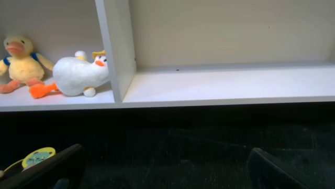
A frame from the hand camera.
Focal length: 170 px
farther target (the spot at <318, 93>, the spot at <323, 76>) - the spot at <323, 76>
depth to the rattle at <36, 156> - 30.7 cm
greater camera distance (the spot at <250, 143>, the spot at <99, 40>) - the spot at <99, 40>
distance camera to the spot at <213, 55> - 46.1 cm
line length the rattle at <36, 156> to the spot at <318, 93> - 52.4 cm
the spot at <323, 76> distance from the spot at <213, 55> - 24.6 cm
